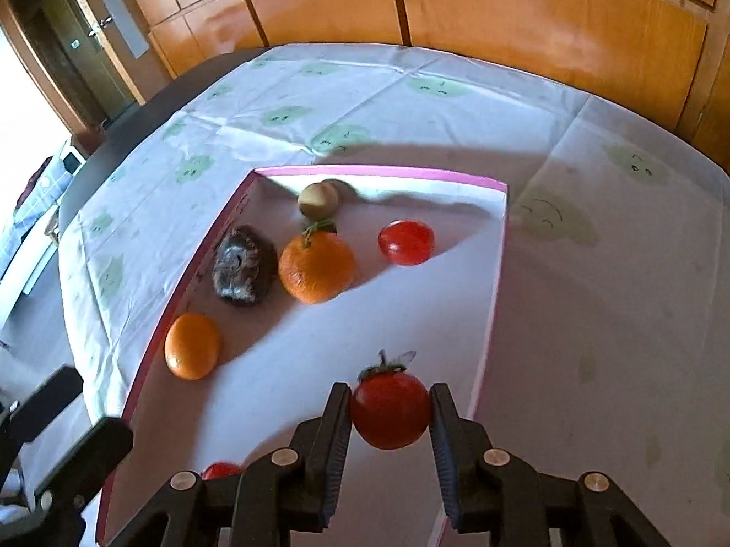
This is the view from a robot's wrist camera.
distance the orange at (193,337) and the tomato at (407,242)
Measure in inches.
Best guess: 5.3 in.

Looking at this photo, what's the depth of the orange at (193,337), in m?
Looks like 0.173 m.

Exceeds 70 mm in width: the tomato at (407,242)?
nope

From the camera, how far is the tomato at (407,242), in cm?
I'd estimate 18.4 cm.

